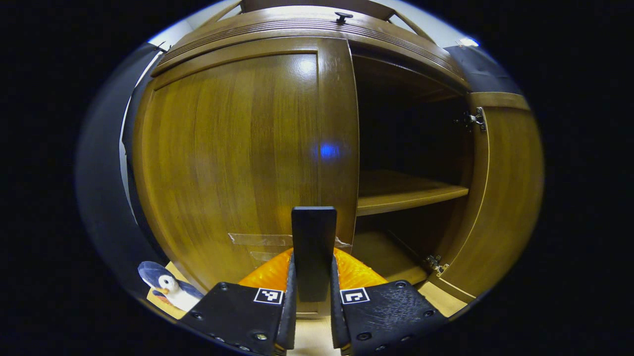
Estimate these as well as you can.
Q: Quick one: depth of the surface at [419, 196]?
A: roughly 17.8 centimeters
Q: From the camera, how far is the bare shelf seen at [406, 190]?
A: roughly 21.1 centimeters
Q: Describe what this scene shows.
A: A gripper with black and orange parts is in front of a wooden cabinet. The cabinet's right door is open, showing an empty shelf inside, while the left door is closed. A penguin figure is at the lower left.
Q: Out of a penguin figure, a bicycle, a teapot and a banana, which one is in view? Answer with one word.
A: Penguin
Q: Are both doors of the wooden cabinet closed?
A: No, the door on the right is open.
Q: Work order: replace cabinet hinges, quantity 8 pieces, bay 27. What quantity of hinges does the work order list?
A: 8 pieces
